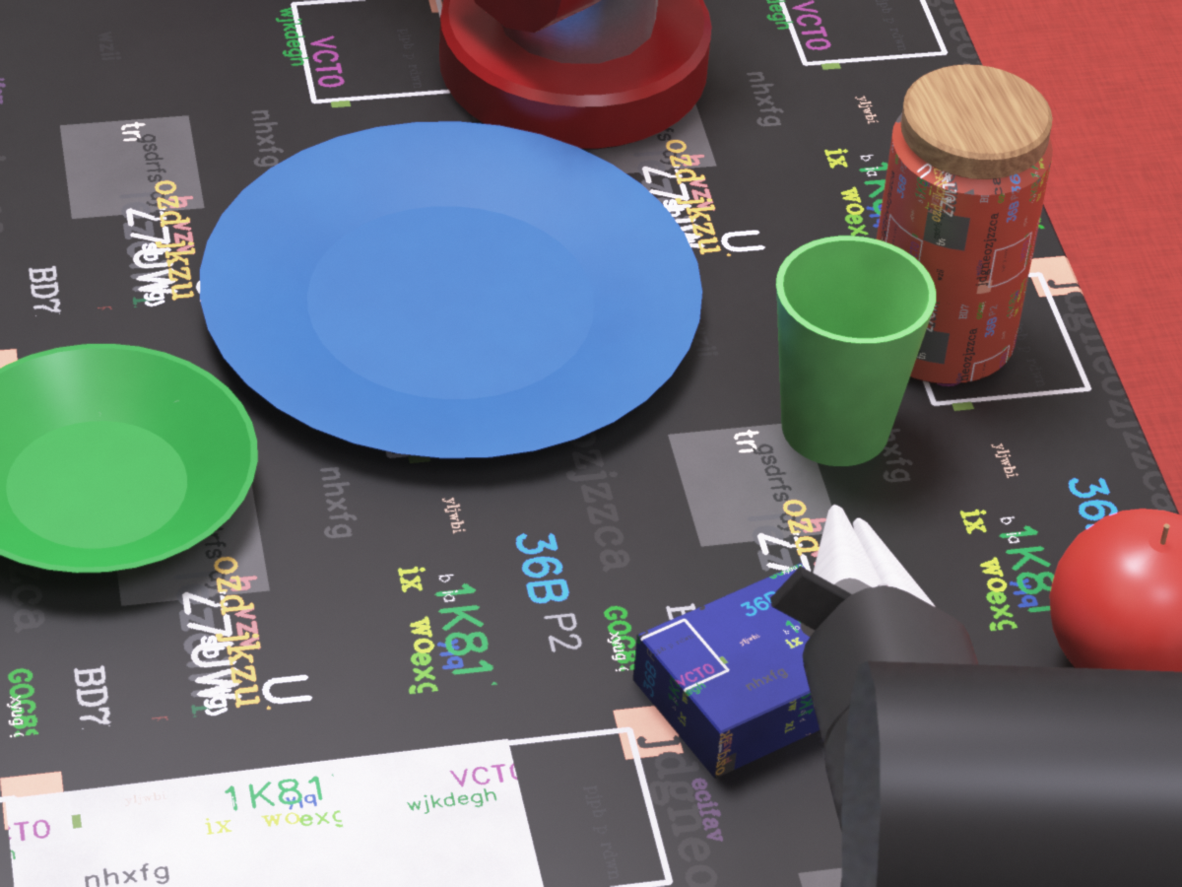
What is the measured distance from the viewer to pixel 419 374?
5.142 feet

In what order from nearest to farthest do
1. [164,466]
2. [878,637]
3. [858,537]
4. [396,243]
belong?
1. [878,637]
2. [858,537]
3. [164,466]
4. [396,243]

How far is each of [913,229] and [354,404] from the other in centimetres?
26.8

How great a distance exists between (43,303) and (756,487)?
0.352 m

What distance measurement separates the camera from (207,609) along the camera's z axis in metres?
1.460

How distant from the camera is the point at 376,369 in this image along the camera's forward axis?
156.8cm

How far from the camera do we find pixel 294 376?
1549mm

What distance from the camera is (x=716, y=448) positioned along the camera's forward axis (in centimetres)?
154.9

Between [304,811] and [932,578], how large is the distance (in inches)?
12.12

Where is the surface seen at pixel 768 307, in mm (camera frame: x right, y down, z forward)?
(86, -66, 1620)

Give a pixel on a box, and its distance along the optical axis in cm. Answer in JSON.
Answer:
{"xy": [730, 677], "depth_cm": 140.8}

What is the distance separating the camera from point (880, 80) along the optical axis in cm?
175.1

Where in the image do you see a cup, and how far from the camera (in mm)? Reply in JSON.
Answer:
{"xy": [842, 374], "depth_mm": 1493}

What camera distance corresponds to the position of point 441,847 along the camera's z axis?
137.3 cm

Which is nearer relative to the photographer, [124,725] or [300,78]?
[124,725]

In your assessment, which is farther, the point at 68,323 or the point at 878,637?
the point at 68,323

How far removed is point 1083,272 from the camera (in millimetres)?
2576

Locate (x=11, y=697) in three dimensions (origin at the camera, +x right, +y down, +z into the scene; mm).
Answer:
(-245, 107, 1418)

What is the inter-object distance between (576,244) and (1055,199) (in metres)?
1.071
